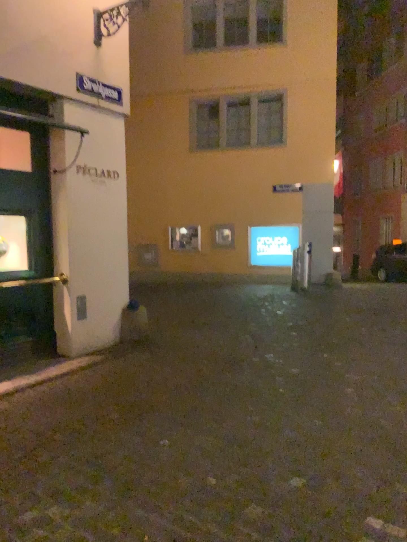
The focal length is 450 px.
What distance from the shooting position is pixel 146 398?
4043mm

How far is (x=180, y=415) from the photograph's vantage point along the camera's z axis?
12.0 feet

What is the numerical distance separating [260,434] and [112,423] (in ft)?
3.78

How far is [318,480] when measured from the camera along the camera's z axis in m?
2.63

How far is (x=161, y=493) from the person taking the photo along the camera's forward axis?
2551 millimetres

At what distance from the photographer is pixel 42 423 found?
3545 mm

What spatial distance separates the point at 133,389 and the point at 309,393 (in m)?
1.62

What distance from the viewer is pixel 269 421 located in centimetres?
346

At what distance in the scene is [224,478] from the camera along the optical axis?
2.68 meters

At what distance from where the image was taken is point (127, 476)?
108 inches

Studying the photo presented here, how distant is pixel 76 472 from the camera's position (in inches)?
112

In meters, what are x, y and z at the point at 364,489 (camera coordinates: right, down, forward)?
(0.91, 1.26, 2.54)

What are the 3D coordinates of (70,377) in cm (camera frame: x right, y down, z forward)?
(-135, 114, 459)

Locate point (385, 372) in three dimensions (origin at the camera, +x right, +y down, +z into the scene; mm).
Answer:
(1816, 1068, 4488)
